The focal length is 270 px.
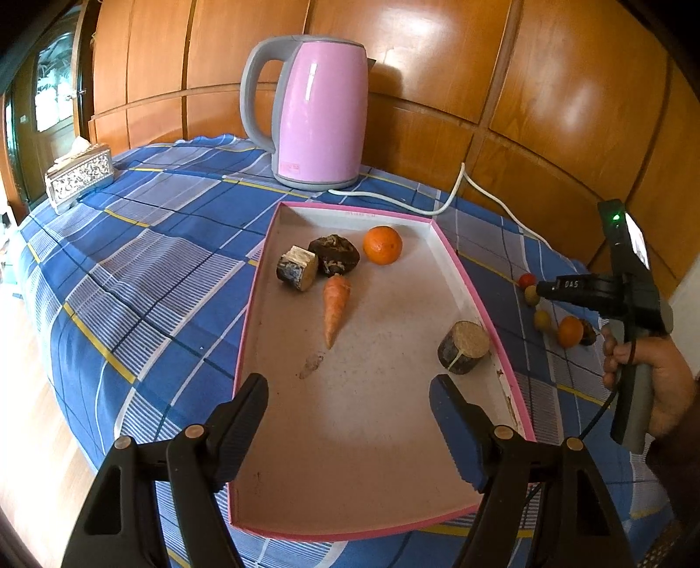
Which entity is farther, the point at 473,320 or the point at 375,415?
the point at 473,320

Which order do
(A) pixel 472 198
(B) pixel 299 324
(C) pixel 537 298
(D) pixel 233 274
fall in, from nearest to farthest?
1. (B) pixel 299 324
2. (D) pixel 233 274
3. (C) pixel 537 298
4. (A) pixel 472 198

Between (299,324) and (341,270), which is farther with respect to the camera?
(341,270)

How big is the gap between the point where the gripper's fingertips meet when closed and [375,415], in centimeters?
5.3

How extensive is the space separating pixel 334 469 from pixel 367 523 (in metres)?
0.040

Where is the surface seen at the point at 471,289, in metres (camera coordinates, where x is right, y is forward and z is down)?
(0.114, 0.228, -0.014)

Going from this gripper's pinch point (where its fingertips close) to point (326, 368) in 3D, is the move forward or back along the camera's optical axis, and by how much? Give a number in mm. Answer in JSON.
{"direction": "forward", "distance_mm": 51}

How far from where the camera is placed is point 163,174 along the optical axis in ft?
1.281

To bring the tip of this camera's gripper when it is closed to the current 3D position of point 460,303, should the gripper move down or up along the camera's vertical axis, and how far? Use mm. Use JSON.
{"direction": "up", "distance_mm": 36}

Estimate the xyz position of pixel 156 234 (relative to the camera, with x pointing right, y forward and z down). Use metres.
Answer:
(-0.235, 0.261, -0.086)

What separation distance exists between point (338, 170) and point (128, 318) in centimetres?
33.0

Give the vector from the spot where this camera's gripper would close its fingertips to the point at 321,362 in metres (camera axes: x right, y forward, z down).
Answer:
(-0.018, 0.054, 0.006)

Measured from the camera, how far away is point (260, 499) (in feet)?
0.376

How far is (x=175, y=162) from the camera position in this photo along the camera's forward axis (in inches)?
17.06

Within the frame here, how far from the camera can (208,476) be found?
0.180 feet

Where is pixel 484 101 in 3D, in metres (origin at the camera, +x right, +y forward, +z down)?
(0.248, 0.336, -0.369)

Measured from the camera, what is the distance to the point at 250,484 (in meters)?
0.119

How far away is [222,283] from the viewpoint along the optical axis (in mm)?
221

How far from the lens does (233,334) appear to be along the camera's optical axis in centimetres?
18.7

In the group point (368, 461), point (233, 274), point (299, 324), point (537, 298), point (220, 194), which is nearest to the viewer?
point (368, 461)

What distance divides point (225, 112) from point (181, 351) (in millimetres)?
650

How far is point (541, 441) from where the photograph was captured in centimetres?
16.2

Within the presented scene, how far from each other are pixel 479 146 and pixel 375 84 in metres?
0.232

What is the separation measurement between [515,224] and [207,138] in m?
0.774

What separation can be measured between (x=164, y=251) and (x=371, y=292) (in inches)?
8.97

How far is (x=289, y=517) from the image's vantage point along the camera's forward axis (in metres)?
0.111

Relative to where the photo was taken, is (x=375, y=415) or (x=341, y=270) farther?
(x=341, y=270)
